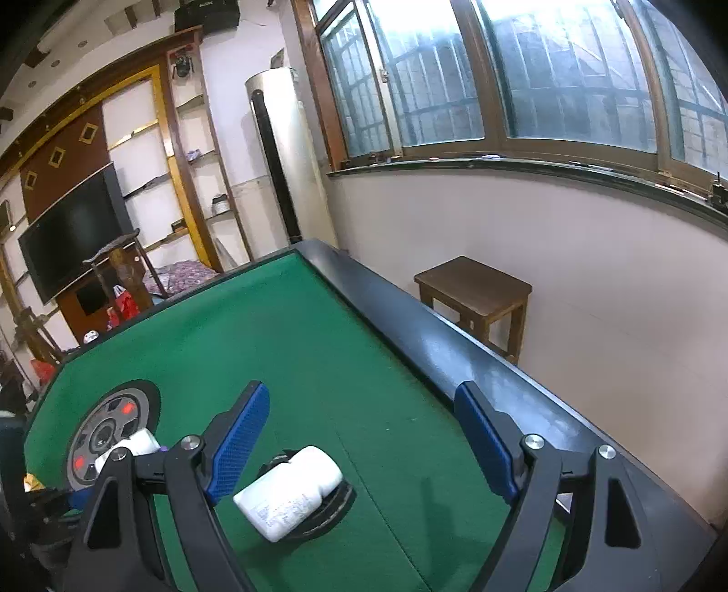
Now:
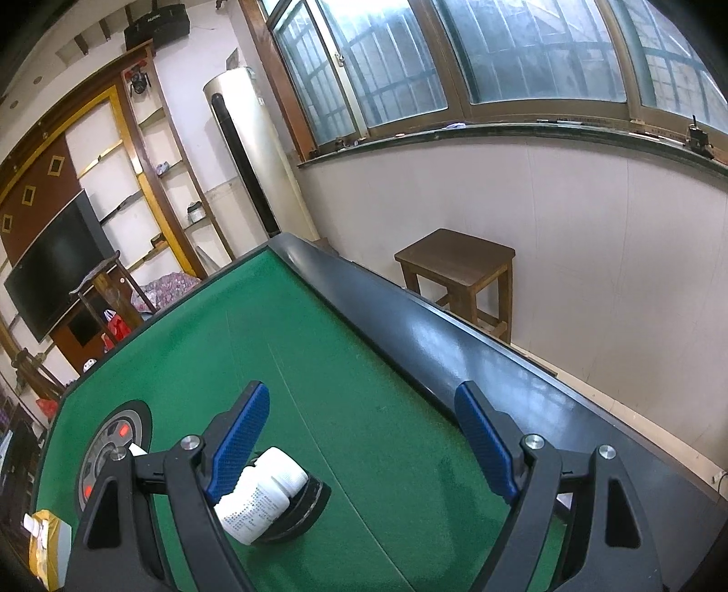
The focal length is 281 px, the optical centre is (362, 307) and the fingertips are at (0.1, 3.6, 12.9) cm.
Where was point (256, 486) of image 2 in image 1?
[292, 484]
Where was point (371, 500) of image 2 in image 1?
[396, 505]
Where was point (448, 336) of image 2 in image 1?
[462, 355]
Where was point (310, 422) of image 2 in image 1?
[338, 425]
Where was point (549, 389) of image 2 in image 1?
[555, 415]
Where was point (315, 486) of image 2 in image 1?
[345, 488]
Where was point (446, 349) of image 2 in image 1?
[459, 367]
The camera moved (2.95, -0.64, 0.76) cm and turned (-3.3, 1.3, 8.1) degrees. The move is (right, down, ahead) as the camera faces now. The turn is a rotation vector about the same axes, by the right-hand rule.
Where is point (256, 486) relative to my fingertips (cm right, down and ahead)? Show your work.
Same point in image 1: (292, 484)
Lens distortion: too large to triangulate
Depth: about 11.4 cm
Right of the camera: about -5.4 cm
Down from the camera: about 9.2 cm
From the fingertips = (right, down, depth) - fingertips = (-5.4, 9.2, 11.4) - (0.1, 3.6, 12.9) = (-5.5, 5.6, -1.5) cm
Between the fingers? no
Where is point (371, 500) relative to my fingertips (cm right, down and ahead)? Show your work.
Same point in image 1: (396, 505)
Lens distortion: too large to triangulate
Depth: about 14.1 cm
Right of the camera: about 0.5 cm
Down from the camera: about 11.8 cm
From the fingertips = (right, down, depth) - fingertips = (0.5, 11.8, 14.1) - (0.1, 3.6, 12.9) = (0.4, 8.2, 1.2) cm
Between the fingers? no
